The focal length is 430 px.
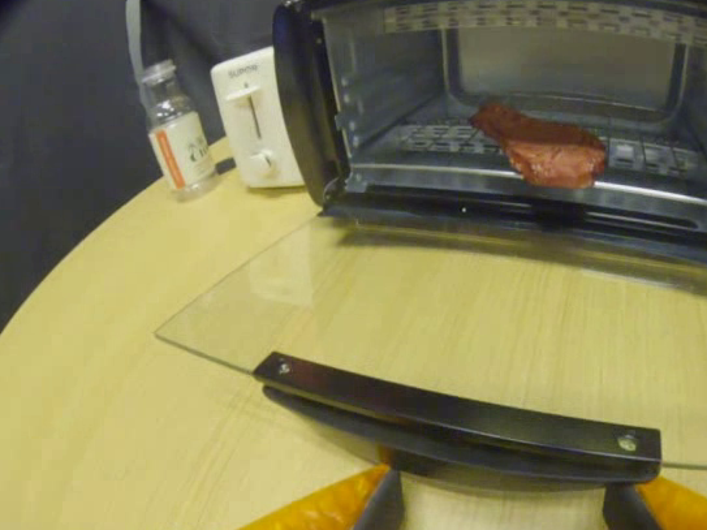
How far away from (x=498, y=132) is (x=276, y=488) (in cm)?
26.2

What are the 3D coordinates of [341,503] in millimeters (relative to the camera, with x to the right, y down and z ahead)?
(-10, 82, 114)

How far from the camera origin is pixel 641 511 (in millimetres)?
79

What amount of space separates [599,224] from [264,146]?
293mm

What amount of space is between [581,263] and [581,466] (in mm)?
168

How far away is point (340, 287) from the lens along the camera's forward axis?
266 mm

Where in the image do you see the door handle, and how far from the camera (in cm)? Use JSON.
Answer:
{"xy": [461, 426], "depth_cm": 11.2}

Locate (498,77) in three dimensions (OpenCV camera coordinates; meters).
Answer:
(0.129, -0.230, 0.391)

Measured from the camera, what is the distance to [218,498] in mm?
167

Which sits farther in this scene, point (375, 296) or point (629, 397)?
point (375, 296)

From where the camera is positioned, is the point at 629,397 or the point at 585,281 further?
the point at 585,281

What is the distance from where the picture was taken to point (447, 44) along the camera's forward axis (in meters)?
0.38

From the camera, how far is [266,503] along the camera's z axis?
0.16m

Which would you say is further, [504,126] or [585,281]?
[504,126]

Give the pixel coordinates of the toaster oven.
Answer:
(564, 116)

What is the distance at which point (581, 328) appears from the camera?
0.621 ft

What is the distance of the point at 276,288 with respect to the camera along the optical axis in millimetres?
284

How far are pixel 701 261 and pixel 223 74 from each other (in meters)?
0.41

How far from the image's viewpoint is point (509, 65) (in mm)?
378
